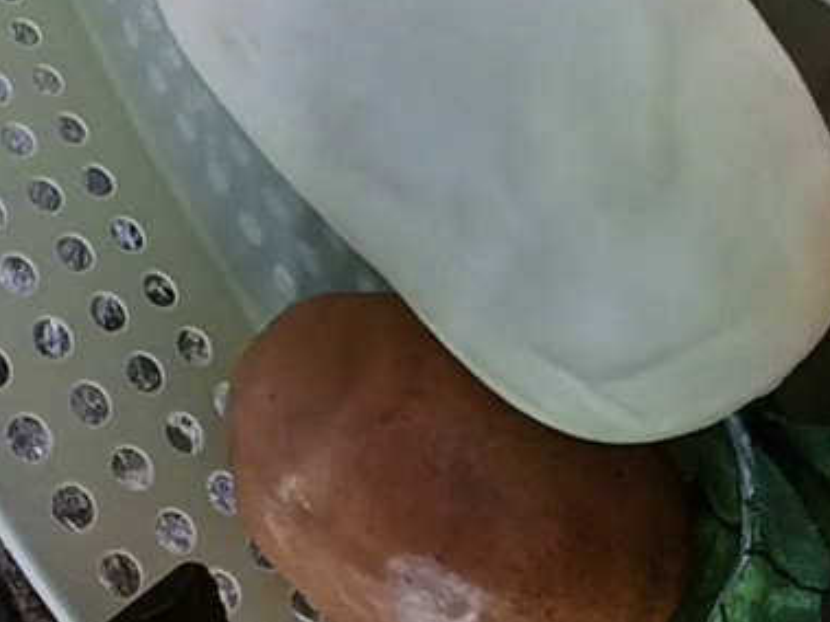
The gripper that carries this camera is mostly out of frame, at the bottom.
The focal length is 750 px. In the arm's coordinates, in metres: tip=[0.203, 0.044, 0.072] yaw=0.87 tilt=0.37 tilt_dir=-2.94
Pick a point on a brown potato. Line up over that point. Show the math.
Brown potato: pixel (509, 555)
Spot straight below the gripper: (542, 578)
Offset right in the picture ≈ -0.005 m
Offset up in the picture ≈ 0.003 m
Picture right, in the arm's axes = (cos(yaw), sin(yaw)) = (cos(0.87), sin(0.87)) = (0.645, 0.764)
Picture up, in the arm's axes = (-sin(yaw), cos(yaw)) = (-0.764, 0.645)
Move = offset right × picture right + offset up × picture up = -0.005 × (0.645, 0.764) + 0.003 × (-0.764, 0.645) = (-0.006, -0.002) m
Target = tip + move = (0.203, 0.044) + (-0.006, -0.002) = (0.197, 0.042) m
Distance to move = √((-0.006)² + (-0.002)²) = 0.006 m
Lined up before moving (within 0.02 m)? 0.006 < 0.02, so yes
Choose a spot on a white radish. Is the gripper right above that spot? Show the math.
White radish: pixel (513, 82)
Spot straight below the gripper: (542, 578)
Offset right in the picture ≈ 0.000 m
Offset up in the picture ≈ 0.070 m
Picture right, in the arm's axes = (cos(yaw), sin(yaw)) = (cos(0.87), sin(0.87)) = (0.645, 0.764)
Picture up, in the arm's axes = (-sin(yaw), cos(yaw)) = (-0.764, 0.645)
Move = offset right × picture right + offset up × picture up = 0.000 × (0.645, 0.764) + 0.070 × (-0.764, 0.645) = (-0.053, 0.045) m
Target = tip + move = (0.203, 0.044) + (-0.053, 0.045) = (0.150, 0.089) m
Distance to move = √((-0.053)² + 0.045²) = 0.070 m
Lined up (within 0.02 m)? 0.070 ≥ 0.02, so no
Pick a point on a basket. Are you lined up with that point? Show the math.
Basket: pixel (75, 237)
Spot straight below the gripper: (542, 578)
Offset right in the picture ≈ -0.111 m
Offset up in the picture ≈ 0.041 m
Picture right, in the arm's axes = (cos(yaw), sin(yaw)) = (cos(0.87), sin(0.87)) = (0.645, 0.764)
Picture up, in the arm's axes = (-sin(yaw), cos(yaw)) = (-0.764, 0.645)
Move = offset right × picture right + offset up × picture up = -0.111 × (0.645, 0.764) + 0.041 × (-0.764, 0.645) = (-0.103, -0.058) m
Target = tip + move = (0.203, 0.044) + (-0.103, -0.058) = (0.100, -0.014) m
Distance to move = √((-0.103)² + (-0.058)²) = 0.118 m
Lined up (within 0.02 m)? 0.118 ≥ 0.02, so no
